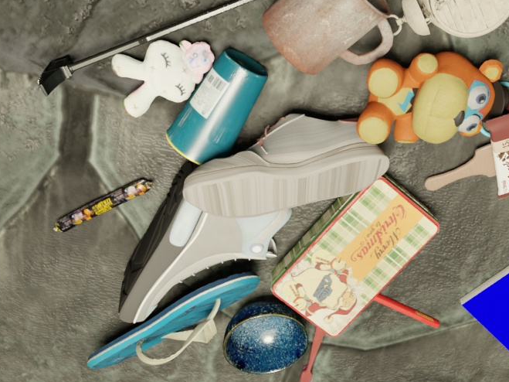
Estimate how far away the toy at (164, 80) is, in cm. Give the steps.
Edge pixels: (116, 75), (208, 44)
Physical size across the view: about 11.0 cm
Size in the image = sqrt((208 - 116)^2 + (75 - 44)^2) = 97 px
Focal length: about 710 px
Distance = focal length * physical size / size in the image = 710 * 11.0 / 97 = 80.5 cm
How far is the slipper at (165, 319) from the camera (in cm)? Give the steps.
Edge pixels: (87, 366), (254, 274)
Physical size across the view: about 25.1 cm
Size in the image = sqrt((254 - 87)^2 + (366 - 274)^2) = 191 px
Distance = focal length * physical size / size in the image = 710 * 25.1 / 191 = 93.3 cm
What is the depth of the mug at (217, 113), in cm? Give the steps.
Edge pixels: (253, 58), (185, 158)
Physical size across the view: about 13.8 cm
Size in the image = sqrt((253 - 185)^2 + (158 - 58)^2) = 121 px
Distance = focal length * physical size / size in the image = 710 * 13.8 / 121 = 81.0 cm
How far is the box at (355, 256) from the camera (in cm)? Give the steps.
Edge pixels: (408, 193), (300, 316)
Physical size across the view: about 20.3 cm
Size in the image = sqrt((408 - 300)^2 + (316 - 193)^2) = 164 px
Distance = focal length * physical size / size in the image = 710 * 20.3 / 164 = 87.9 cm
